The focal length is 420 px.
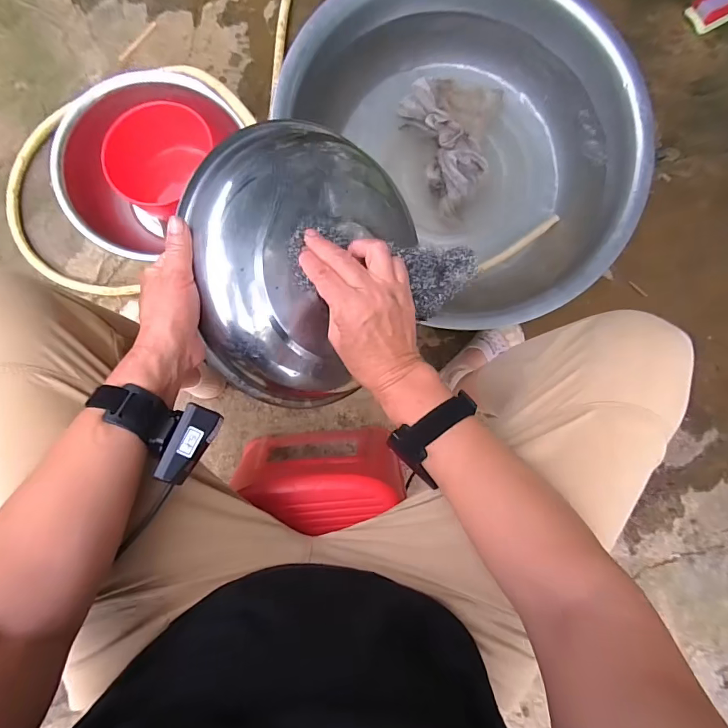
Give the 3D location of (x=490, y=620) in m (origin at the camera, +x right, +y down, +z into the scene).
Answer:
(0.114, 0.231, 0.382)

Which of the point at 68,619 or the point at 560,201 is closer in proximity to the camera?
the point at 68,619

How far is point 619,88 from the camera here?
2.459ft

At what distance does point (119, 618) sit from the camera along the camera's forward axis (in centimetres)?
35.8

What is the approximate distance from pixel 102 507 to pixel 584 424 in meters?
0.401

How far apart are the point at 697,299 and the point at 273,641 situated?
1.043m

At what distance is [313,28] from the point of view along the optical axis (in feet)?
2.371

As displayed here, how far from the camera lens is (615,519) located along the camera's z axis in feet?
1.228

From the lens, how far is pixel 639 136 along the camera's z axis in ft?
2.448

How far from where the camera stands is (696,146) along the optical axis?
0.917 metres

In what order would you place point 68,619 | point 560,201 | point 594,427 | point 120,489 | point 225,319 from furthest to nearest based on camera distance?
1. point 560,201
2. point 225,319
3. point 594,427
4. point 120,489
5. point 68,619

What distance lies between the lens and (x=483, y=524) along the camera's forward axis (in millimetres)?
343

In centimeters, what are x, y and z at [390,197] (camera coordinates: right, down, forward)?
(3.2, -20.1, 51.1)

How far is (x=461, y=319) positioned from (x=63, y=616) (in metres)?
0.677

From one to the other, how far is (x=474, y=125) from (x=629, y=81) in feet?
0.870

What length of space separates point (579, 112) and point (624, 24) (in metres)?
0.306

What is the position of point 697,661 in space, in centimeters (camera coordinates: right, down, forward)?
(69.4, 61.8, 88.1)

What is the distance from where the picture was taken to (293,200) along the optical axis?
41.9cm

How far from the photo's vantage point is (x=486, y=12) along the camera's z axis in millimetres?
765

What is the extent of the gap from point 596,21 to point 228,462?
1.057 metres

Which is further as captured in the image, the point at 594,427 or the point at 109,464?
the point at 594,427

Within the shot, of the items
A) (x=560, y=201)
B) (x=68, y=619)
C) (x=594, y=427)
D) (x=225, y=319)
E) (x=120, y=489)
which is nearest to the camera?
(x=68, y=619)

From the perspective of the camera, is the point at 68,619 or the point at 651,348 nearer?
the point at 68,619
